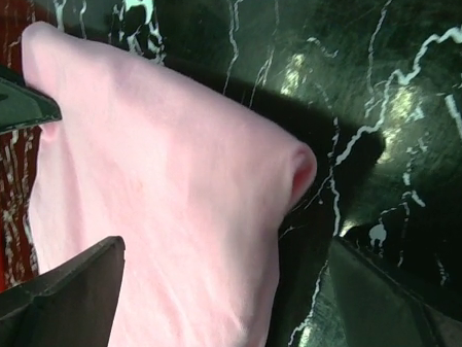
fingertip-to-pink cloth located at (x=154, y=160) lateral offset - 1.3 inches to the left
end effector approach offset of the pink cloth - 2.1 inches
